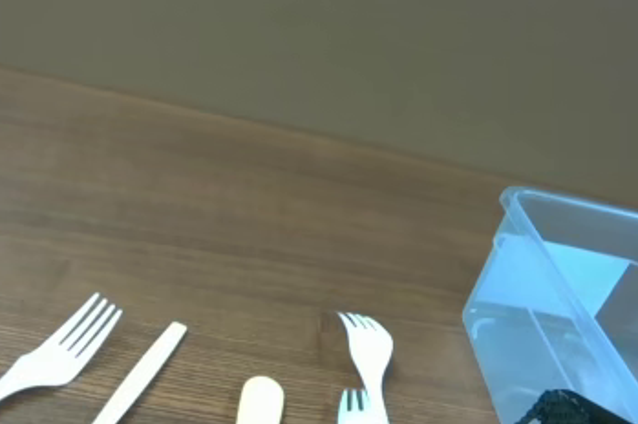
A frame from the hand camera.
Suppose the image were accidentally flipped left-to-right. On which side of centre would the container near (616, 317) then be, right or left?
A) left
B) right
A) left
Which side of the long white handle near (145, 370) is its far side from the gripper, left or right, as the camera sees it?
A) left
B) right
A) left
If the camera pans steadily, which direction, left or right, makes the long white handle drop out of view soonest?
A) right
B) left
A) right
If the image were rotated a full 360 degrees, which side would the container near (616, 317) be on, right or left?
A) right
B) left
A) right
